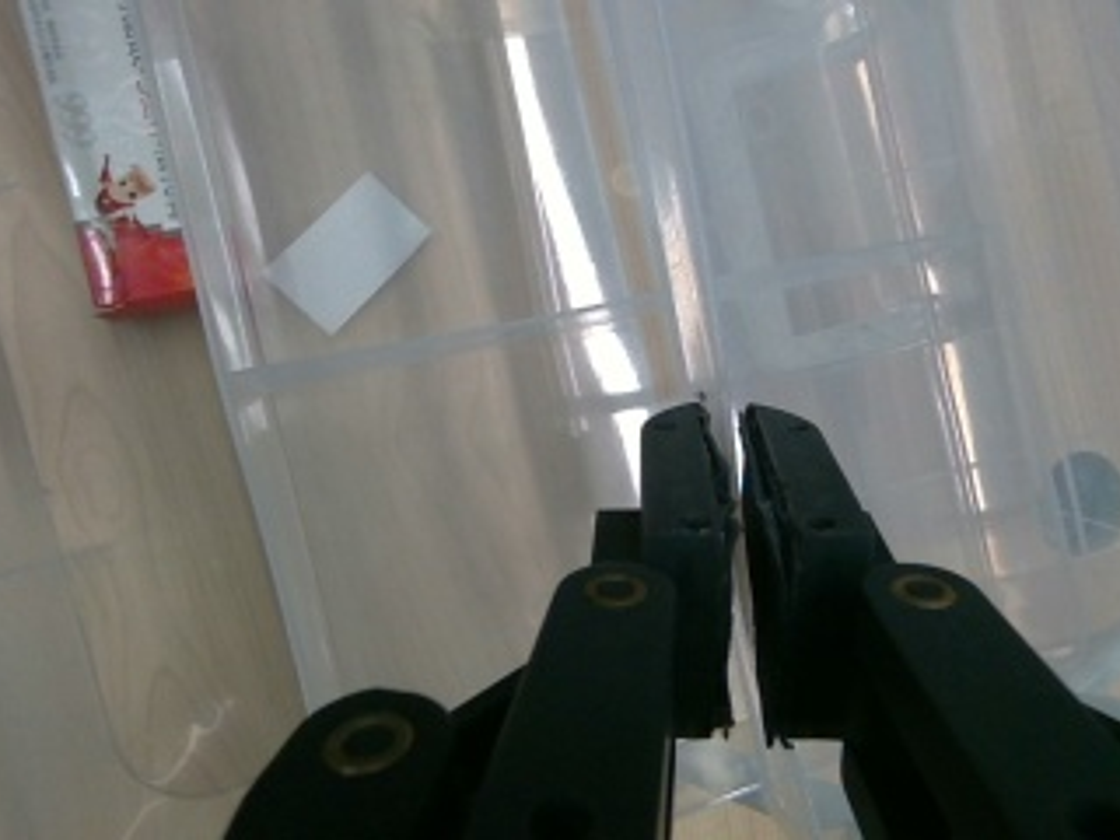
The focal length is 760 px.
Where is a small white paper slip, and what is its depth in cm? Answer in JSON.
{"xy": [362, 239], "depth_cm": 28.0}
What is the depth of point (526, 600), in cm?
28.7
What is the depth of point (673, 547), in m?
0.08
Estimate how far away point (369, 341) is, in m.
0.28
